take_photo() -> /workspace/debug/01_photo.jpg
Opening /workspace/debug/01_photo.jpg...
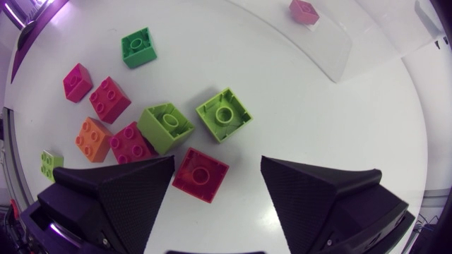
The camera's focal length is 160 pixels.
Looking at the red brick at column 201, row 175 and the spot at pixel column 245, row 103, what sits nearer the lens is the red brick at column 201, row 175.
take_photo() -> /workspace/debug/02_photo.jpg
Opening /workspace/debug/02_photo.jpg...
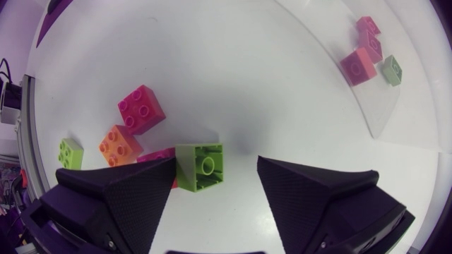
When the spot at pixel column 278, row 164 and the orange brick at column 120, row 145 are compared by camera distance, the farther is the orange brick at column 120, row 145.
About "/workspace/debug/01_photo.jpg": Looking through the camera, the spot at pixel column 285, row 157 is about 13.8 cm away.
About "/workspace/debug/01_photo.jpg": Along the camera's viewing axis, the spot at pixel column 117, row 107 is 12.6 cm out.
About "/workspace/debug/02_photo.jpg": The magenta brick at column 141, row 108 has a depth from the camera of 11.9 cm.
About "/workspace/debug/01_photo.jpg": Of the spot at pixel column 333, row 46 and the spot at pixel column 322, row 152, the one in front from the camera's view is the spot at pixel column 322, row 152.
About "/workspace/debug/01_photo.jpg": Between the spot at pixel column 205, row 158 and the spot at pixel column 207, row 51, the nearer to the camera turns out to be the spot at pixel column 205, row 158.
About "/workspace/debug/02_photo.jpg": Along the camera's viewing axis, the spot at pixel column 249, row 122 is 13.4 cm out.
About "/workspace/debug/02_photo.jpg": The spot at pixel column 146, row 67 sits 14.5 cm from the camera.
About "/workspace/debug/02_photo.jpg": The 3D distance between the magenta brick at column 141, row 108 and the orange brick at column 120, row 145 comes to 3.7 cm.
